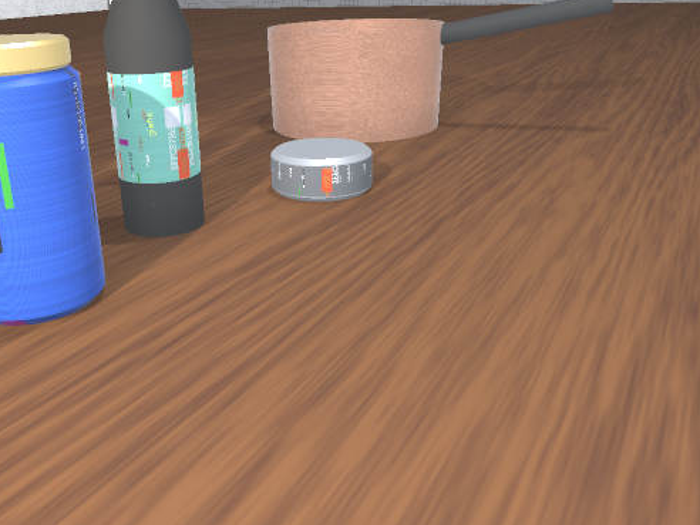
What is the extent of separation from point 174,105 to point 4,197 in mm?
160

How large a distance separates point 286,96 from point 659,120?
1.392 ft

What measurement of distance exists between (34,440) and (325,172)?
33.3cm

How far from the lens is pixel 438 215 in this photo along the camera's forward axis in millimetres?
542

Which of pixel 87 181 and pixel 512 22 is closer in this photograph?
pixel 87 181

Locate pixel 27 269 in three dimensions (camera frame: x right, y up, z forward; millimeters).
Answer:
(-168, -4, 357)

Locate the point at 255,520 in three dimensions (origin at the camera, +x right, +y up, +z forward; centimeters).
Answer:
(-3.3, -8.7, 24.6)

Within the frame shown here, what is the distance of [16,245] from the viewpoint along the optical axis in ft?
1.151

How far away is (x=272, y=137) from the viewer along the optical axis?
797 mm

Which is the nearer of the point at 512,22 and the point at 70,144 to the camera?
the point at 70,144

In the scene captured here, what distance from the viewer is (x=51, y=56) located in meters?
0.339

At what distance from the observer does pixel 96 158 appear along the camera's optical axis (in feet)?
2.347

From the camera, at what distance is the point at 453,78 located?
3.872ft

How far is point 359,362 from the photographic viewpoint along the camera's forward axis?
0.344m

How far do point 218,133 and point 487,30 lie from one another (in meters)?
0.318

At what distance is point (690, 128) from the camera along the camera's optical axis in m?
0.806
